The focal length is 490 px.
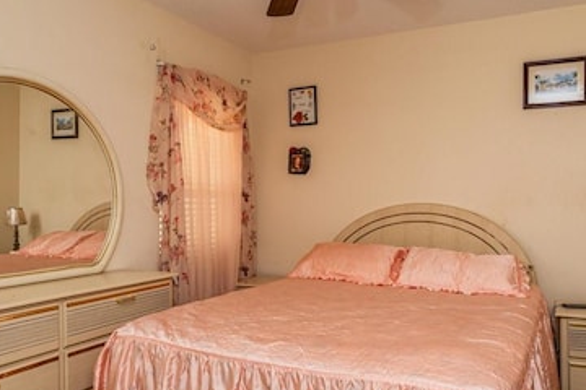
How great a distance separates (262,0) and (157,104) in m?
0.96

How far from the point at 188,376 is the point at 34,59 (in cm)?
180

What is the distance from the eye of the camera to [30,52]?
2.57 metres

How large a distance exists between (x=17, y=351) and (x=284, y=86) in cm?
287

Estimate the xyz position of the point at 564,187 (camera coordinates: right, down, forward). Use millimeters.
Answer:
(1794, -45, 3190)

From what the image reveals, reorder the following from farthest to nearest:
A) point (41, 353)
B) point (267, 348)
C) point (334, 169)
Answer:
point (334, 169) > point (41, 353) > point (267, 348)

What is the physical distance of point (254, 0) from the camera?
3.20 metres

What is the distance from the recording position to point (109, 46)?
302cm

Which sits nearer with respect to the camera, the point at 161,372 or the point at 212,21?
the point at 161,372

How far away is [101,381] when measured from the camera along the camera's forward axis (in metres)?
2.11

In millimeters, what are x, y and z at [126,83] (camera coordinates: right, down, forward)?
(-1024, -682, 3118)

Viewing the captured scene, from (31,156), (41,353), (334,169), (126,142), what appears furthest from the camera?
(334,169)

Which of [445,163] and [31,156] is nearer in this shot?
[31,156]

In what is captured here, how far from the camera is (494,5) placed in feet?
10.5

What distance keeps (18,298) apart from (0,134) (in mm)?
832

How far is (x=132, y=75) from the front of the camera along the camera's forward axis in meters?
3.17

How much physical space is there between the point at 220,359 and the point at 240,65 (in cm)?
290

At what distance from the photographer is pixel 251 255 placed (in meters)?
4.14

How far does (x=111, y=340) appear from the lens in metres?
2.11

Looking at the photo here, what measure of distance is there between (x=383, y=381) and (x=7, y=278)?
187 centimetres

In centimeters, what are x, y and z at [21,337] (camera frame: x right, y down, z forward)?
(-113, 60, 209)

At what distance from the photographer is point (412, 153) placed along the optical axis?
367 cm
